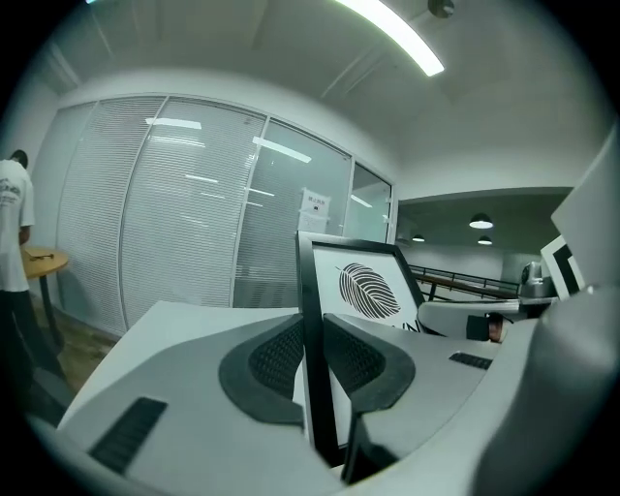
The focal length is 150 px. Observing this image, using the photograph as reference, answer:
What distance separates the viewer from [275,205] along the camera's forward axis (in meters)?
1.32

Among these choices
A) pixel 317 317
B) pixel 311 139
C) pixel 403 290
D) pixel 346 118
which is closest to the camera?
pixel 317 317

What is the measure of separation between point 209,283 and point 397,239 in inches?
228.53

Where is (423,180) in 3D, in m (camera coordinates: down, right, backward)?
(-1.005, 1.776, -1.847)

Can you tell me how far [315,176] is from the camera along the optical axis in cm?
148.4

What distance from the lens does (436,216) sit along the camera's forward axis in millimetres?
4664

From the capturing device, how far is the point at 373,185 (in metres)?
2.01

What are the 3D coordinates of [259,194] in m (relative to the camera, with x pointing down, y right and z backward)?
(-0.457, -0.461, -1.246)

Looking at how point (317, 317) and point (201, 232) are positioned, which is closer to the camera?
point (317, 317)

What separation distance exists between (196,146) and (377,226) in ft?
7.91

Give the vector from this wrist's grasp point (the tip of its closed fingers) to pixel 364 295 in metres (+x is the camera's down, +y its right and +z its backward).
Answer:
(-0.004, 0.044, -0.022)

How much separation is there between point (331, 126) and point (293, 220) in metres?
1.32

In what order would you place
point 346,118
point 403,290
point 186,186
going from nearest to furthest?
point 403,290 < point 186,186 < point 346,118

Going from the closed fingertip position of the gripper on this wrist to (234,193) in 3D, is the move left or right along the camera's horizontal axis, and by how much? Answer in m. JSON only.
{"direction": "left", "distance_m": 0.657}

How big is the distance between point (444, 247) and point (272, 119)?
7.31m

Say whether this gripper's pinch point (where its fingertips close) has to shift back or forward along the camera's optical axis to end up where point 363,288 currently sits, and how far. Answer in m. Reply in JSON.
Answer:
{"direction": "forward", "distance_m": 0.025}

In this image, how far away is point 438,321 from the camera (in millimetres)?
98

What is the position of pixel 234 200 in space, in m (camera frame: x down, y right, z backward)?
(-0.386, -0.649, -1.155)

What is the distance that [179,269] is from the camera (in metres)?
0.98

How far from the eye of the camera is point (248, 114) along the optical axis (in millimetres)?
1092

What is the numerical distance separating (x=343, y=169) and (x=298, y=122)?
2.450ft

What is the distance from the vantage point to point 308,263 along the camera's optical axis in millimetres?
131

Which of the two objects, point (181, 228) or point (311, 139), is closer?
point (181, 228)

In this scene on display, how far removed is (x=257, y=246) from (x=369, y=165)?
6.020ft

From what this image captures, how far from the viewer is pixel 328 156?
60.58 inches

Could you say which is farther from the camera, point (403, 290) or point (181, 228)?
point (181, 228)

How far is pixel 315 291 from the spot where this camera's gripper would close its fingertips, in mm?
18
